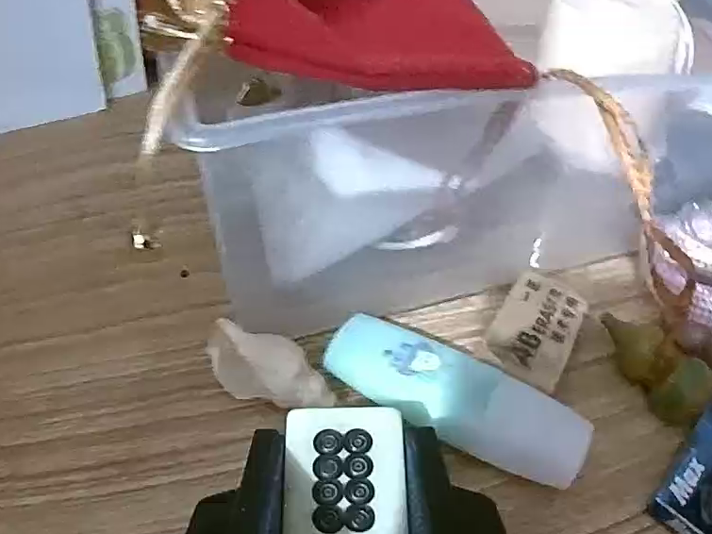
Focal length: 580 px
Prompt: Is the white tile @ column 346, row 485 the wrong answer to 'which is more to the left in this image, the white tile @ column 346, row 485 or the pale blue tube?'
Response: No.

Prompt: After turning the picture upside down, would the pale blue tube end up nearer the bottom edge than the red cloth pouch?
Response: No.

Prompt: From the camera's view, does putting your hand on the right side of the white tile @ column 346, row 485 and pushing move the white tile @ column 346, row 485 toward the pale blue tube?
Response: No.

